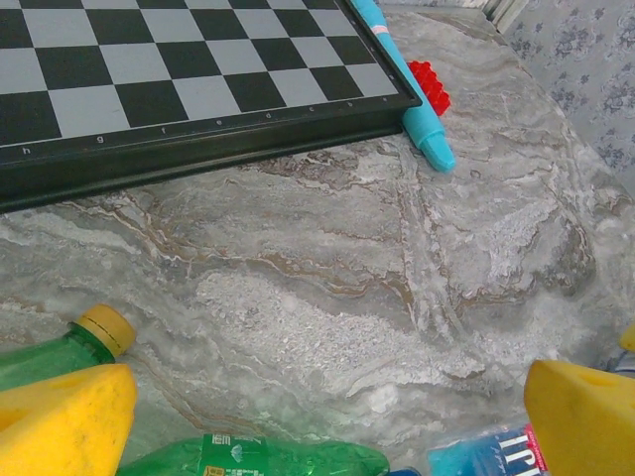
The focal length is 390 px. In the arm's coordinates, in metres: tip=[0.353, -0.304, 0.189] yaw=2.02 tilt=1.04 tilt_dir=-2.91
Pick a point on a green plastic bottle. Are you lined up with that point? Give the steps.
Green plastic bottle: at (258, 458)
Going straight down, the gripper lands at: (243, 433)
Offset right in the picture ≈ 0.006 m
Offset up in the picture ≈ -0.012 m
Picture right, in the arm's axes = (cos(yaw), sin(yaw)) = (cos(2.02), sin(2.02)) = (-0.434, 0.901)
Picture up, in the arm's axes = (-sin(yaw), cos(yaw)) = (-0.901, -0.434)
Move = offset right * picture right + offset up * picture up = 0.006 * (-0.434, 0.901) + (-0.012) * (-0.901, -0.434) = (0.008, 0.011) m
Goal = tip + move = (0.353, -0.304) + (0.008, 0.011) = (0.361, -0.293) m
Length of the move = sqrt(0.008^2 + 0.011^2) = 0.014 m
Lined up (within 0.02 m)? 0.014 < 0.02, so yes
